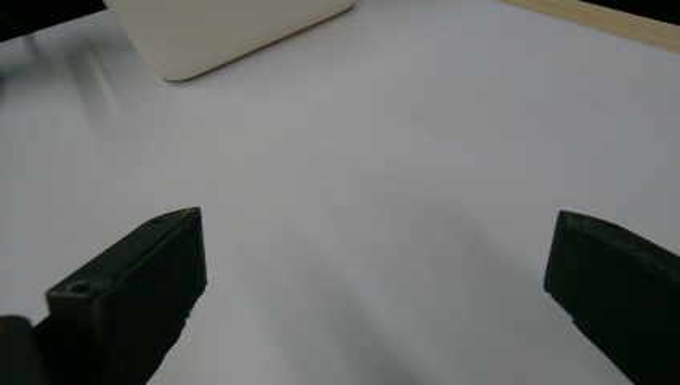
(1) Taking depth into account, what's the distance between the bin at (223, 28) and pixel (536, 72)?
Solution: 279 millimetres
(2) Taking depth into account, what's the distance between pixel (302, 313) and pixel (278, 268)?
Solution: 31 millimetres
(3) Taking depth into account, what's the distance between pixel (356, 360) and pixel (225, 117)?
Solution: 224 millimetres
(4) Taking depth into account, what's the distance between pixel (562, 321) and pixel (174, 260)?
Solution: 168 millimetres
